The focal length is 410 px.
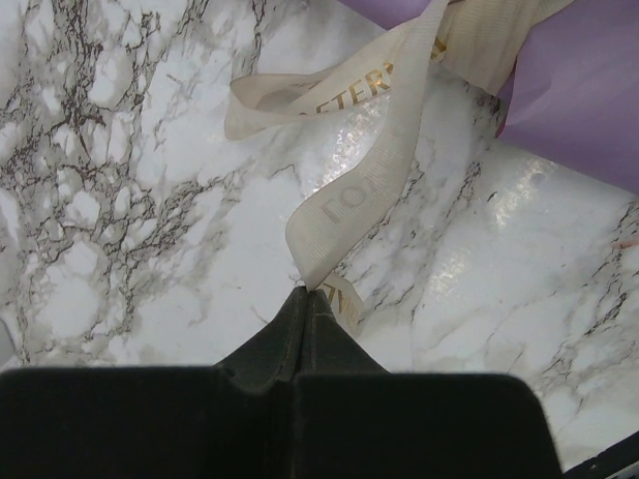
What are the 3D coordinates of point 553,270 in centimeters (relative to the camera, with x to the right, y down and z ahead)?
(12.1, 1.6, 20.5)

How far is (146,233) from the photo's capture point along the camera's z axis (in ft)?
0.888

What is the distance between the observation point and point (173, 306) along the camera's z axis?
0.952ft

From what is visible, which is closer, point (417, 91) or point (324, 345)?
point (324, 345)

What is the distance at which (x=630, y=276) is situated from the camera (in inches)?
7.72

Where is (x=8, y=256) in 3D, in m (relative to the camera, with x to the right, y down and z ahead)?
(-0.244, 0.013, 0.318)

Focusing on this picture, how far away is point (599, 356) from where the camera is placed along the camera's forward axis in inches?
8.51

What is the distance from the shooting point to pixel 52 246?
0.987ft

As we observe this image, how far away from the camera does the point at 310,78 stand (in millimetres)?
199

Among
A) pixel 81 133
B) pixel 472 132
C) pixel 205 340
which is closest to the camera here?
pixel 472 132

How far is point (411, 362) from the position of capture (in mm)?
252

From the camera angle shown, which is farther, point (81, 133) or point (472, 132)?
point (81, 133)

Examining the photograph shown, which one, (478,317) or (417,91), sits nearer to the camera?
(417,91)

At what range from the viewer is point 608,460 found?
0.793 feet

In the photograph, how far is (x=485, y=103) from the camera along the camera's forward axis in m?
0.185

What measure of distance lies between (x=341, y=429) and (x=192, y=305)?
0.271m

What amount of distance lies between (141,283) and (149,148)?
0.101 m

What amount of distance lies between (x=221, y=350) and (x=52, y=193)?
0.525ft

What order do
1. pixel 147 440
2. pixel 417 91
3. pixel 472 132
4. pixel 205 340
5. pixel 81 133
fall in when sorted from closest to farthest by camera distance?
pixel 147 440
pixel 417 91
pixel 472 132
pixel 81 133
pixel 205 340

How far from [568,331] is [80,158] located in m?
0.311

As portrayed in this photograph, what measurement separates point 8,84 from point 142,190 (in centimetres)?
10.5

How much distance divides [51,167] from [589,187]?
31.8 centimetres

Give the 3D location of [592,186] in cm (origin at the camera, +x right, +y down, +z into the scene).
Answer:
(12.8, -2.5, 18.6)
